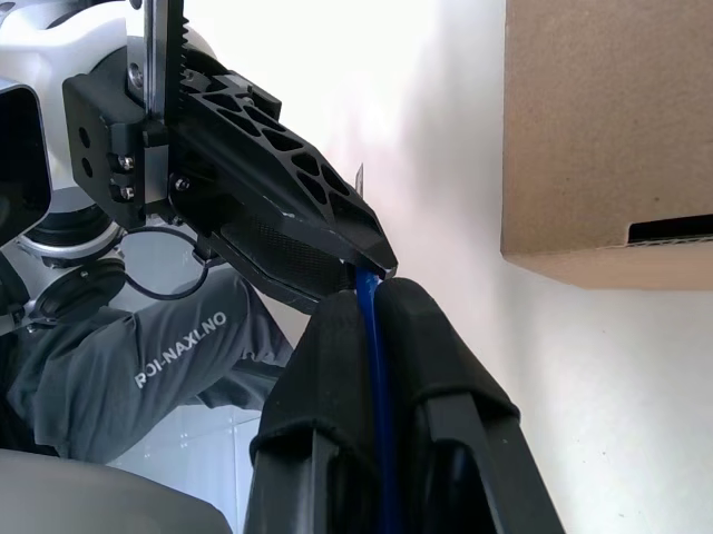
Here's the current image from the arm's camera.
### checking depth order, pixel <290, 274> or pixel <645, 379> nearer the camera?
Pixel <290, 274>

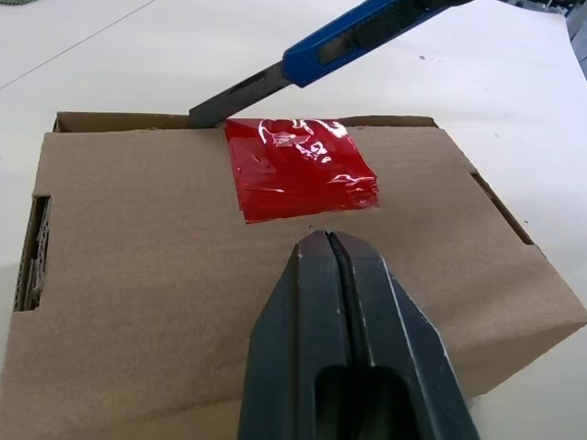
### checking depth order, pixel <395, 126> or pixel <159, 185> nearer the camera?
Pixel <159, 185>

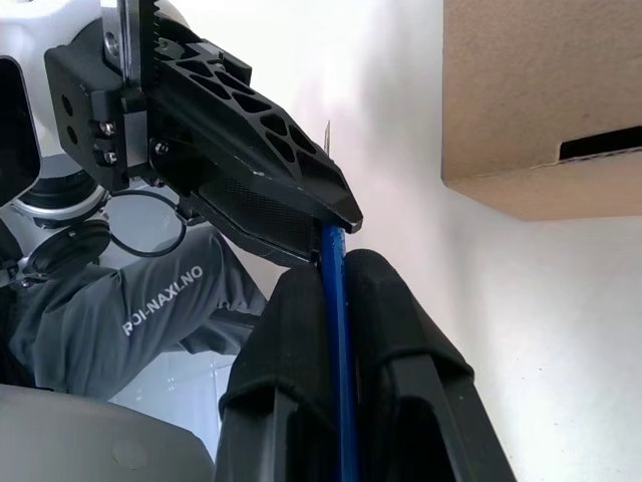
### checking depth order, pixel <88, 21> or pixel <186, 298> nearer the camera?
Pixel <88, 21>

